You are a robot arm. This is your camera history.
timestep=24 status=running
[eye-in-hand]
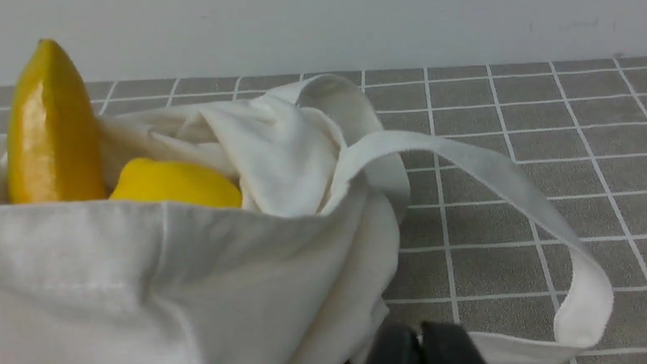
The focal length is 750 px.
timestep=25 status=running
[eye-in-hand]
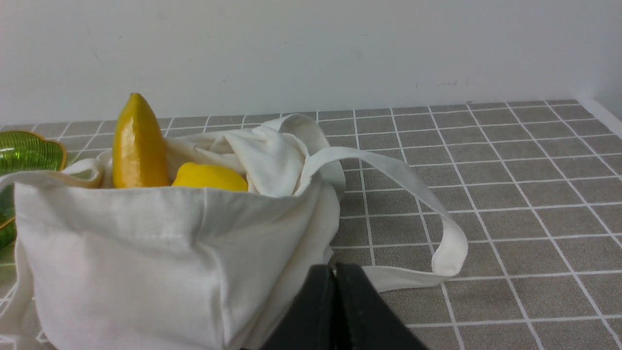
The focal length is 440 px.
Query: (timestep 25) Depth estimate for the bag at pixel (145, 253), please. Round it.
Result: 27 cm.
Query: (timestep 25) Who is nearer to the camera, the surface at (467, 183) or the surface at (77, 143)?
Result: The surface at (467, 183).
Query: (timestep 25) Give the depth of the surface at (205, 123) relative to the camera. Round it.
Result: 60 cm.
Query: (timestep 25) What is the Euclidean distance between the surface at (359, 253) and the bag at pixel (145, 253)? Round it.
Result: 17 cm.
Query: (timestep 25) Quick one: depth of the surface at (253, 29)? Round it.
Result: 54 cm.
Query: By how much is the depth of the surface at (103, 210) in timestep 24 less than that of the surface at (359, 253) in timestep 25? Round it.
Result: 10 cm.
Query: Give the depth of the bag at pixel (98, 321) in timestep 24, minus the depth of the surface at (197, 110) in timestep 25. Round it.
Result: -34 cm.
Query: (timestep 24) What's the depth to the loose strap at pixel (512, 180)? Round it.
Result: 31 cm.
